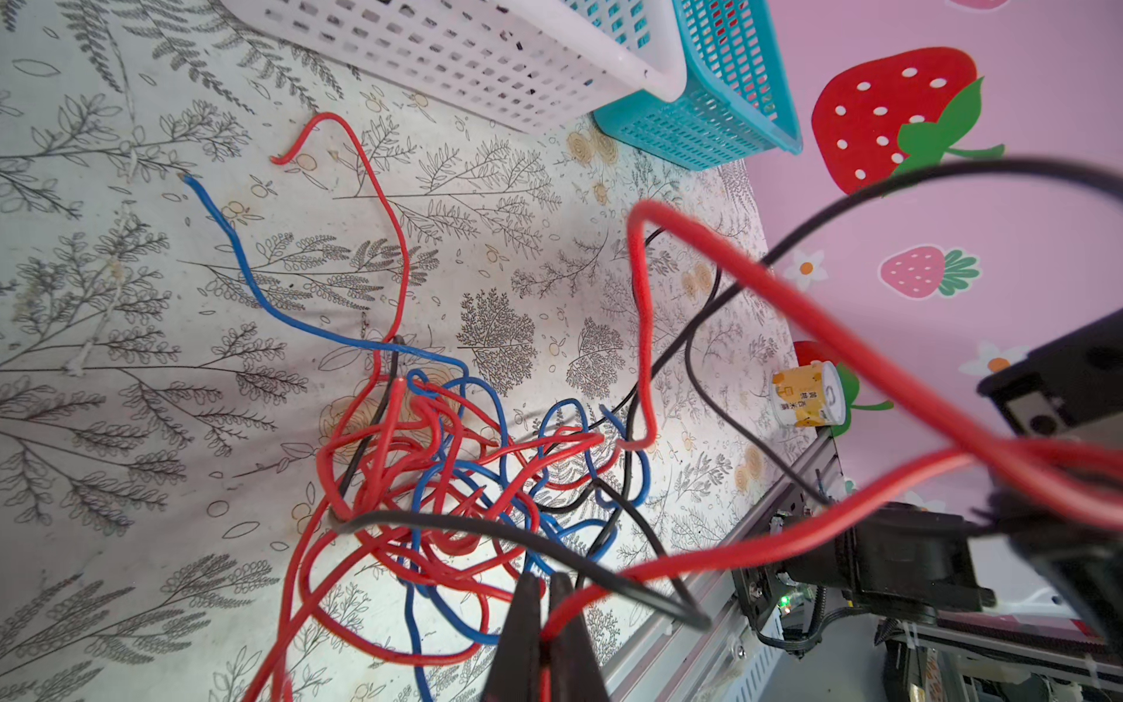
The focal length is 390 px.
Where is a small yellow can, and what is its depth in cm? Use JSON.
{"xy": [809, 403], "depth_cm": 47.9}
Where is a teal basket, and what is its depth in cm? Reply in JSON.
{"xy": [754, 110], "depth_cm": 32.5}
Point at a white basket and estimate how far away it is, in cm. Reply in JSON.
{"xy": [528, 62], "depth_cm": 20.5}
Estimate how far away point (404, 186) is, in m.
0.22
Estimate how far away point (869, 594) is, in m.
0.35
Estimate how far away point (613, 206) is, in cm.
35.5
